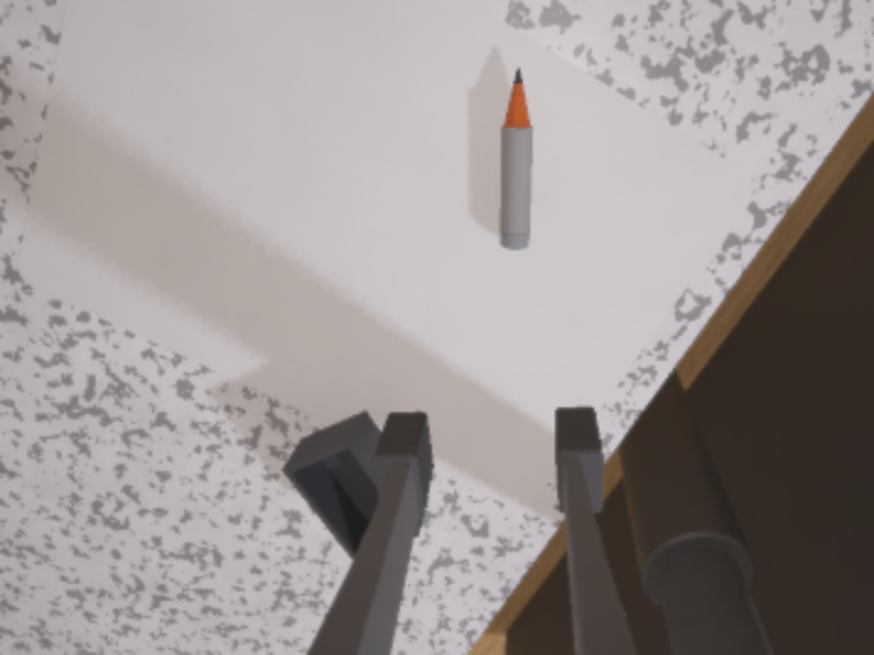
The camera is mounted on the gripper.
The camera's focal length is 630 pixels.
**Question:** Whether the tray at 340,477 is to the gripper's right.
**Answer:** No

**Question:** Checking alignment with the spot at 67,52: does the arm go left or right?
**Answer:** Left

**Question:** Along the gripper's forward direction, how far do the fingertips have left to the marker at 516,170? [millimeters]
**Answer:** 270mm

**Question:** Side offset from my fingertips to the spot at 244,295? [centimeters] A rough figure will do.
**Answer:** Left 18cm

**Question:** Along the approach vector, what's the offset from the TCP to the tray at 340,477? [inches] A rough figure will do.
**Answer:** 11in

